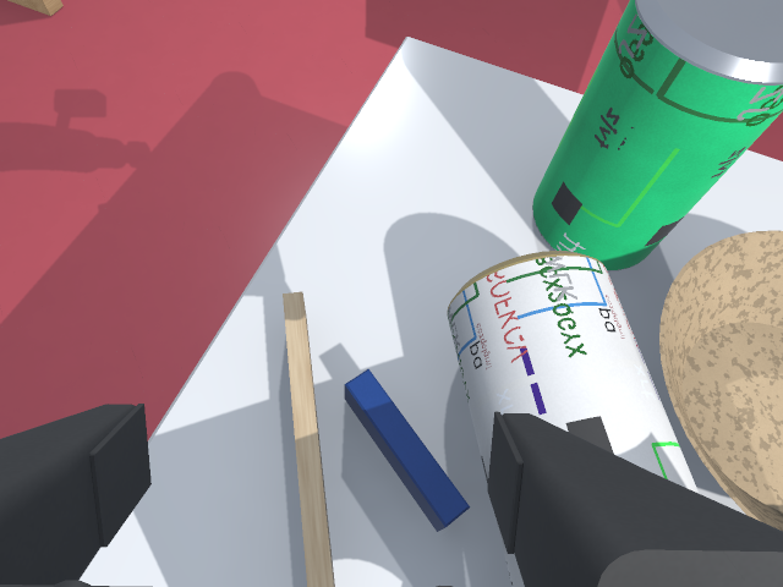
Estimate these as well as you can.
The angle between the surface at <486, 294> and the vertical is 43 degrees.
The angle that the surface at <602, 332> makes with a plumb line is 76 degrees.
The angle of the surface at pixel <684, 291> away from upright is 37 degrees.
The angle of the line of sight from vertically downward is 29 degrees.
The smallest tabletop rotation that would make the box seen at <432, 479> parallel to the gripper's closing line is 53 degrees.
